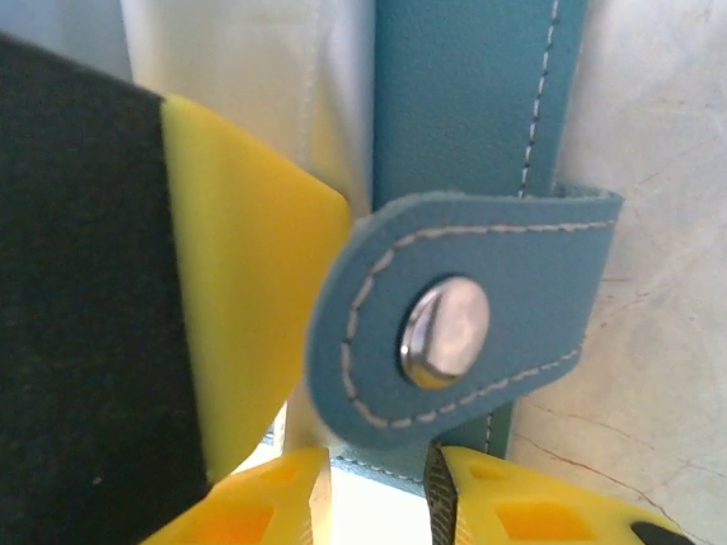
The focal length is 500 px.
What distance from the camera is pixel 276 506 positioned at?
0.068m

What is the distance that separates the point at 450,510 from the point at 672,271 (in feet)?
0.152

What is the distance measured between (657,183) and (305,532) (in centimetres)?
6.6

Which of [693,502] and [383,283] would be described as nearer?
[383,283]

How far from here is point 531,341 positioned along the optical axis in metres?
0.064

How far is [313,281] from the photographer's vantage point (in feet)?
0.197

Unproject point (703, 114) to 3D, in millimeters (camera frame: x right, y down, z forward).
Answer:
(43, -20, 62)

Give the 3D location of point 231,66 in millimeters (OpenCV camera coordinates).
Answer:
(-24, -37, 91)

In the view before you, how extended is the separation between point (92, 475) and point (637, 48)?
7.6 centimetres

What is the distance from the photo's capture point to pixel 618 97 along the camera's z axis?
66 mm

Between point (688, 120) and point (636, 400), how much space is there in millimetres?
41

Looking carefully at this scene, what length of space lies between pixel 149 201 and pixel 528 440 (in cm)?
7.4

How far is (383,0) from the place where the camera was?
0.247 ft

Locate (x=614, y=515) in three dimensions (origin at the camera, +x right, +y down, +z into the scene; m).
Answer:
(0.032, 0.031, 0.062)

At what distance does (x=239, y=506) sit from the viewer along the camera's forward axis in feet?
0.227

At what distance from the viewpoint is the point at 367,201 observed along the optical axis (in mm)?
84

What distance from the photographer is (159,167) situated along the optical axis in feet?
0.127

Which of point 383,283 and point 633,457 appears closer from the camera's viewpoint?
point 383,283

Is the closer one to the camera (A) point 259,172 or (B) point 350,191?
(A) point 259,172

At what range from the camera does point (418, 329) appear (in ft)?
0.170
